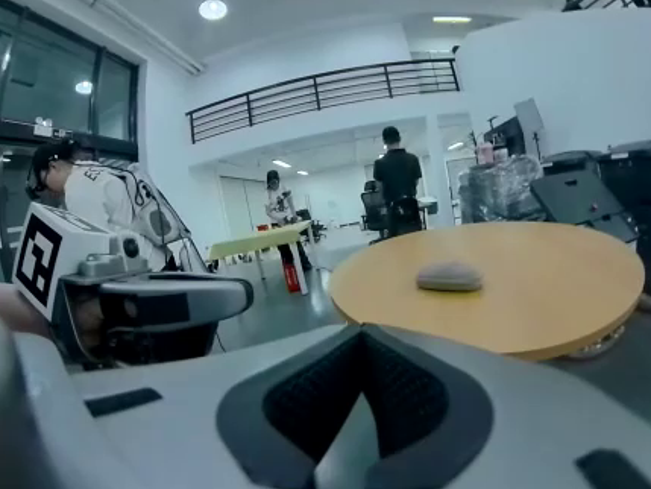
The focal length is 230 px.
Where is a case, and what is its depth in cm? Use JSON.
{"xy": [449, 280], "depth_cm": 50.7}
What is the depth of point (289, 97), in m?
4.379
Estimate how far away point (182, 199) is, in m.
4.076
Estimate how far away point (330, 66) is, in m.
4.334
